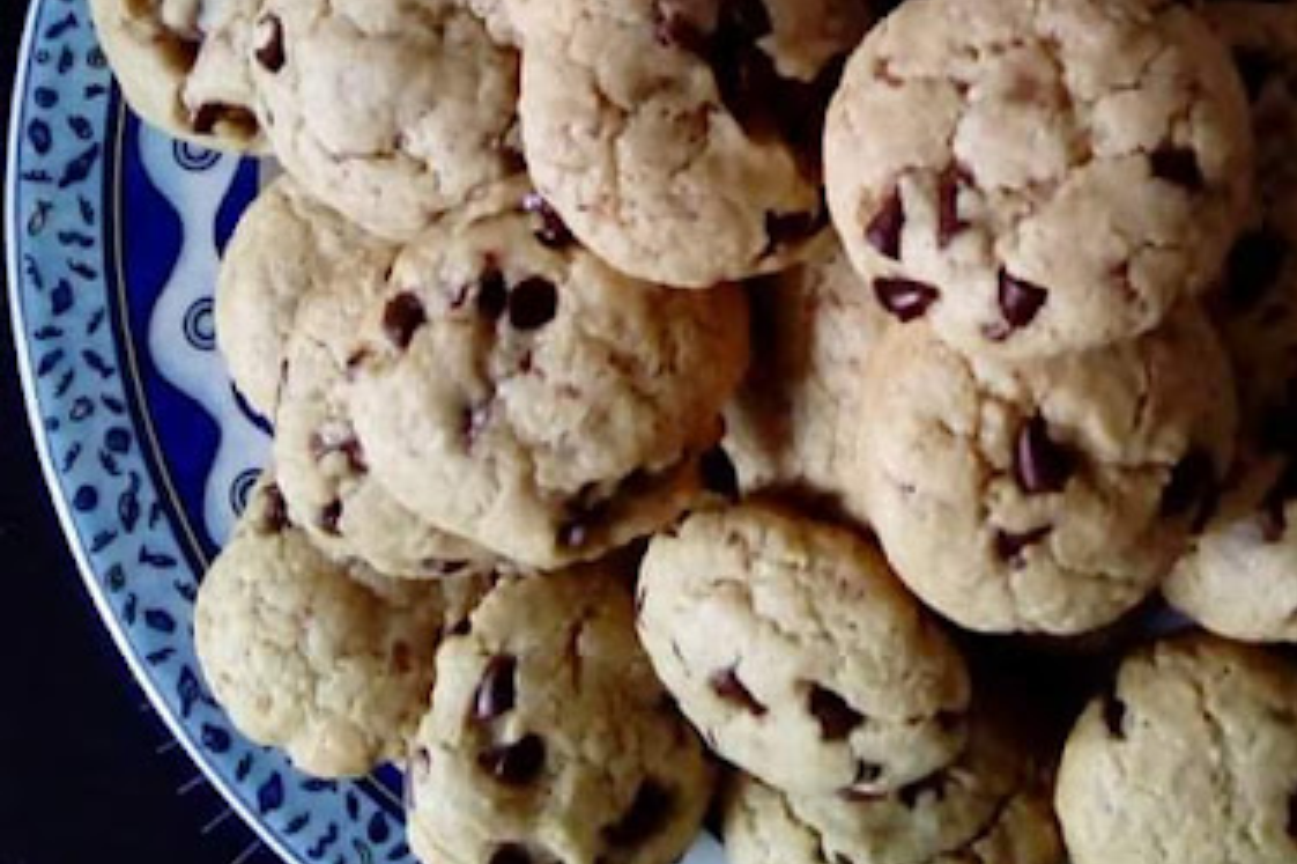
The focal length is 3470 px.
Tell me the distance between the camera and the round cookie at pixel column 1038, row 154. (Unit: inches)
Depth: 19.0 inches.
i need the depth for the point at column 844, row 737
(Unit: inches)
Somewhere near 21.0 inches.
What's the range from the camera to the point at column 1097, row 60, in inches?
Roughly 18.9 inches.
